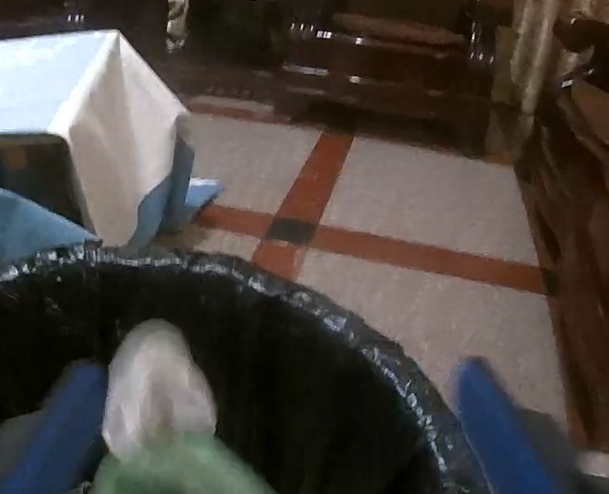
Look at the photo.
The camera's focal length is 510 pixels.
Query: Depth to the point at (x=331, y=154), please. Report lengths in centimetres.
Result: 167.0 centimetres
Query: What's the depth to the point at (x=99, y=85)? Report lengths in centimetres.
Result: 70.2 centimetres
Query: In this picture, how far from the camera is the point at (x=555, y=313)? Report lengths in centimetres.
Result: 106.0 centimetres
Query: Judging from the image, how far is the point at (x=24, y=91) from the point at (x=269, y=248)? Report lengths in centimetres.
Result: 70.5 centimetres
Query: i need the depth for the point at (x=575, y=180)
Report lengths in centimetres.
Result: 108.7 centimetres
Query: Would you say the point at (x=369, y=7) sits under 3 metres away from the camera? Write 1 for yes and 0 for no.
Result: 1
